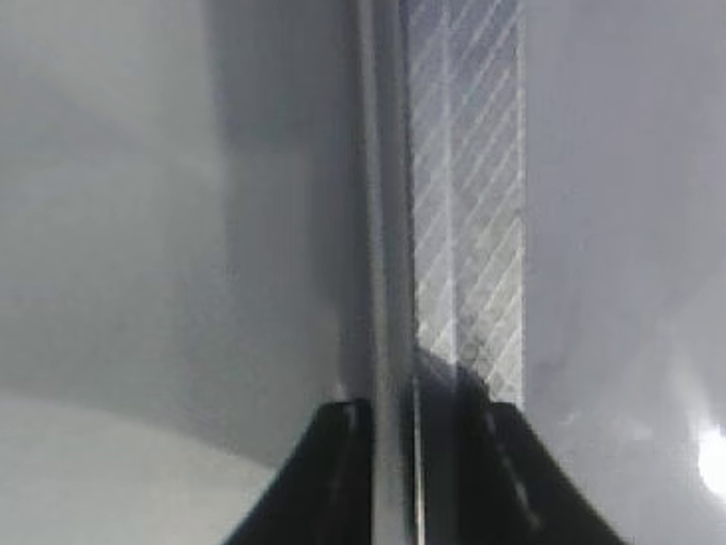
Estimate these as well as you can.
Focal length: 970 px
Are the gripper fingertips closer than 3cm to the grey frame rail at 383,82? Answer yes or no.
no
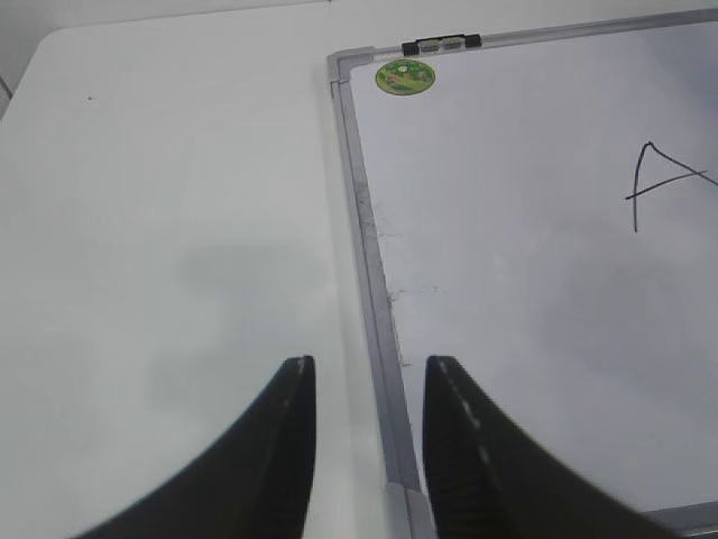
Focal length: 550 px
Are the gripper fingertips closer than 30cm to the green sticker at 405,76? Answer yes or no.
no
